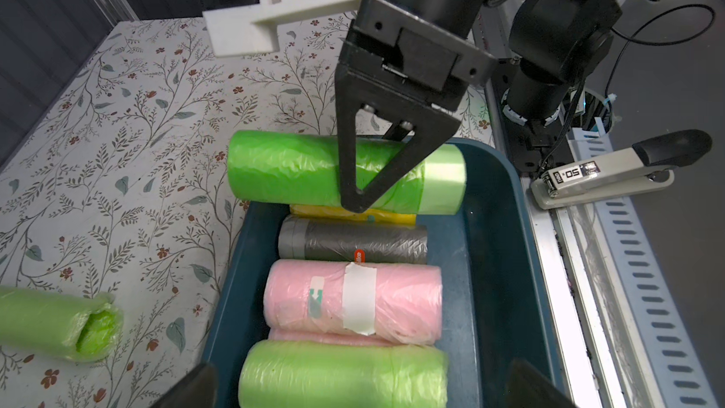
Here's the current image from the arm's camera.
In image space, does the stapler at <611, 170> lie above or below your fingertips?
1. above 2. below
1.
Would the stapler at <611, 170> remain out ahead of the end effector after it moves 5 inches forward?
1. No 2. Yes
2.
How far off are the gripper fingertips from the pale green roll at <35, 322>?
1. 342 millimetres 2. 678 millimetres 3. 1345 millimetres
1.
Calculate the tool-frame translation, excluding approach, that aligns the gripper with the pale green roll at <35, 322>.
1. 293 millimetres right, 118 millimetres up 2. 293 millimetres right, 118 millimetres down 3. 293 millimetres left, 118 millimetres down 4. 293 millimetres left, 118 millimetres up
3.
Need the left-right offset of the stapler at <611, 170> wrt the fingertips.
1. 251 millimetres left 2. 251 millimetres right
2.
